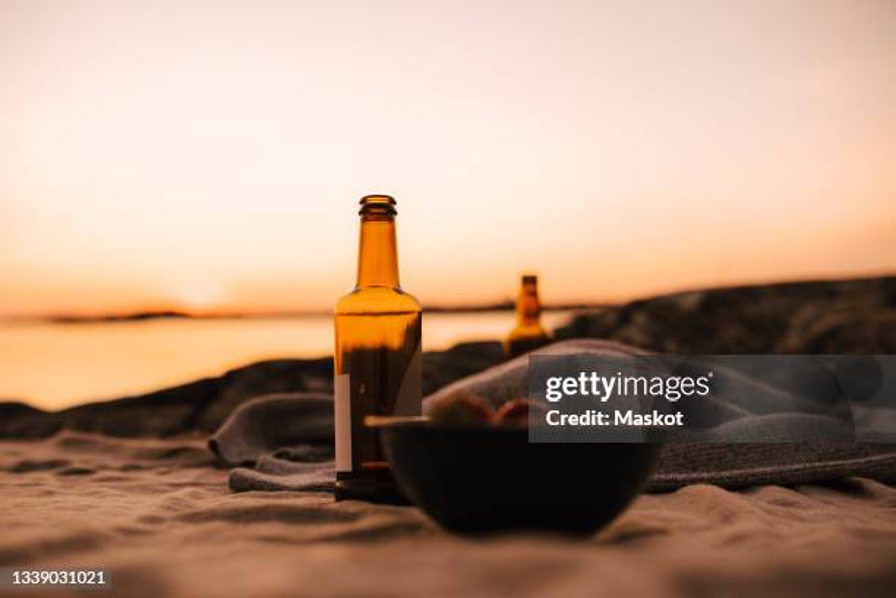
1. Does the brown glass bottle at 375,356 have a width larger than 13 cm? Reply YES or NO.
NO
2. Set the gripper width for the bottle neck at 378,252: how wide is it in centimetres? Tell me briefly.
It's about 3.0 cm across.
3. Next: overall length of the brown glass bottle at 375,356. Answer in centimetres. Tell me briefly.
That's around 22.7 cm.
4. For the bottle neck at 378,252 and the black ceramic bowl at 513,478, whose distance to the camera is larger? Tell me briefly.
It would be the bottle neck.
